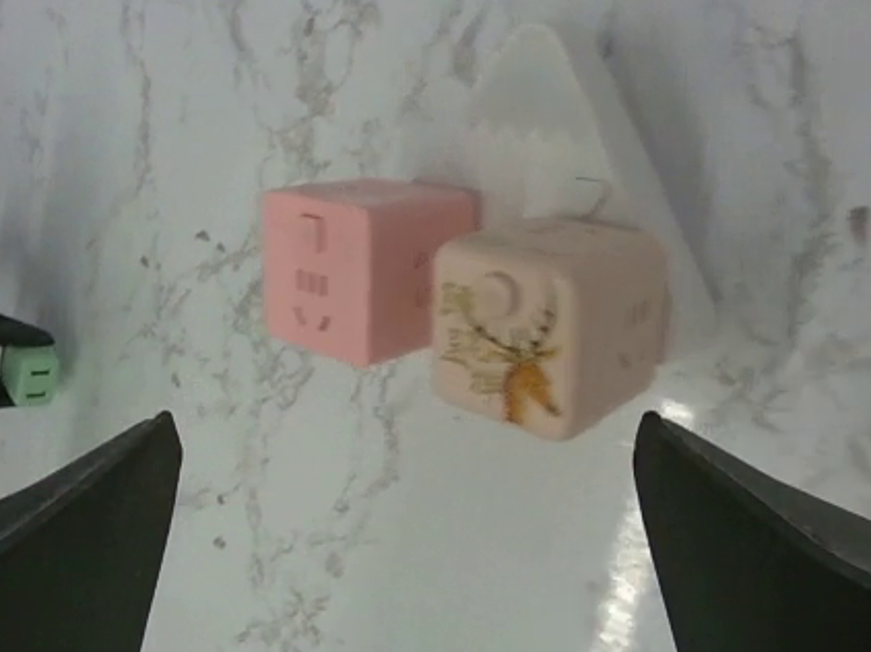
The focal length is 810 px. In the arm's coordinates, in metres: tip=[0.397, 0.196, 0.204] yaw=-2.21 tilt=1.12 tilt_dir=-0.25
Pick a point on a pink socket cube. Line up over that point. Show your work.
Pink socket cube: at (351, 246)
Going straight down, the gripper lands at: (723, 425)
Offset right in the image ≈ -0.092 m
Offset up in the image ≈ 0.064 m
Image right, in the arm's axes = (cos(yaw), sin(yaw)) = (cos(-2.21), sin(-2.21)) = (-0.597, -0.803)
Image up, in the arm's axes = (-sin(yaw), cos(yaw)) = (0.803, -0.597)
Move = offset right * image right + offset up * image up = -0.092 * (-0.597, -0.803) + 0.064 * (0.803, -0.597) = (0.106, 0.036) m
Target = tip + move = (0.397, 0.196) + (0.106, 0.036) = (0.503, 0.232) m
Length of the move = sqrt(0.106^2 + 0.036^2) = 0.112 m
Lined up before moving (within 0.02 m)? 0.112 >= 0.02, so no
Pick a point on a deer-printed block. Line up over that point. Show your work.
Deer-printed block: at (554, 308)
Going straight down, the gripper lands at: (723, 425)
Offset right in the image ≈ -0.016 m
Offset up in the image ≈ 0.034 m
Image right, in the arm's axes = (cos(yaw), sin(yaw)) = (cos(-2.21), sin(-2.21)) = (-0.597, -0.803)
Image up, in the arm's axes = (-sin(yaw), cos(yaw)) = (0.803, -0.597)
Move = offset right * image right + offset up * image up = -0.016 * (-0.597, -0.803) + 0.034 * (0.803, -0.597) = (0.037, -0.007) m
Target = tip + move = (0.397, 0.196) + (0.037, -0.007) = (0.434, 0.189) m
Length of the move = sqrt(0.037^2 + (-0.007)^2) = 0.038 m
Lined up before moving (within 0.02 m)? 0.038 >= 0.02, so no
